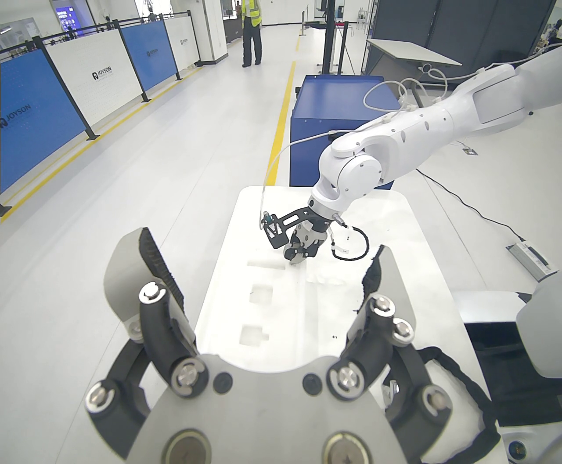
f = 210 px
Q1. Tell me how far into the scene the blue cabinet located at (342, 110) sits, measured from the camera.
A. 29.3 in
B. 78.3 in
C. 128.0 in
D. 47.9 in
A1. A

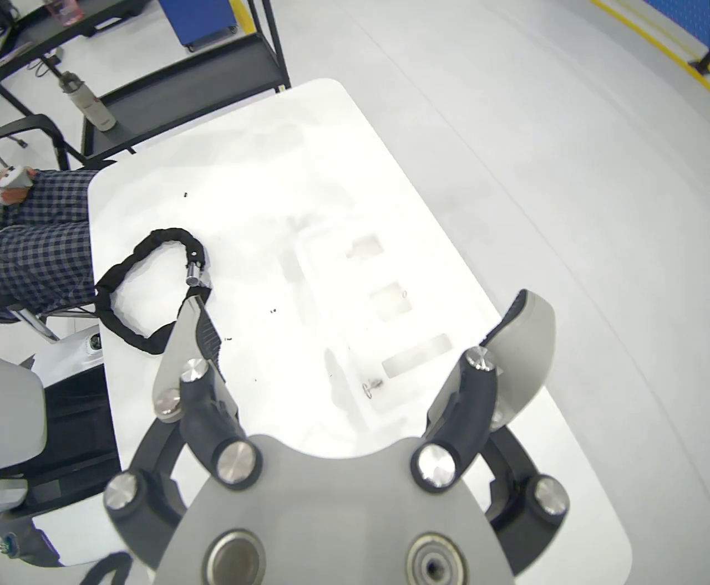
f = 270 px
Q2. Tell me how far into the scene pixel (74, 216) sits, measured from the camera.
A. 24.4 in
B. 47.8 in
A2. A

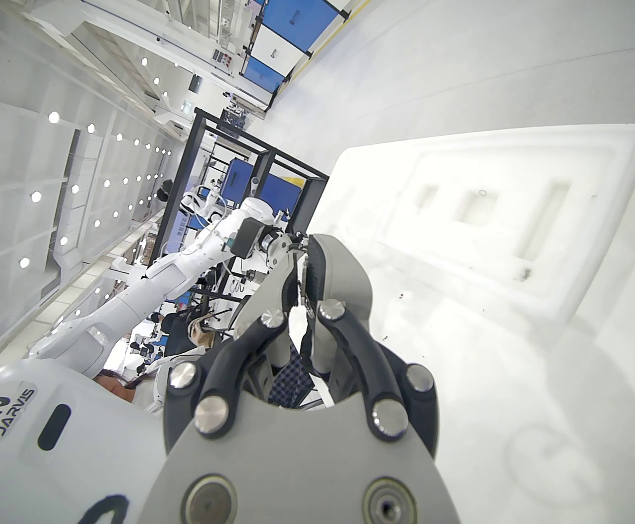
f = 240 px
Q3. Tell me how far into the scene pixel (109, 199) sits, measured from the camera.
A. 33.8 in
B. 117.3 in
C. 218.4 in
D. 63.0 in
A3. C

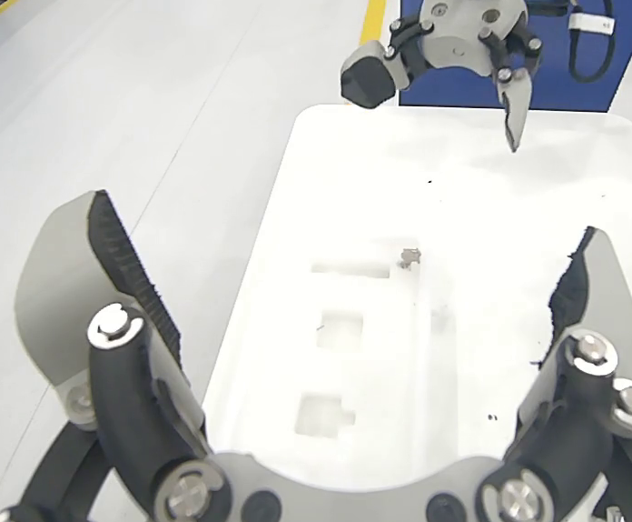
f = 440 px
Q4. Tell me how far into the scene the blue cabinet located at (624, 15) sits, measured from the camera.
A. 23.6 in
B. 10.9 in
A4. A

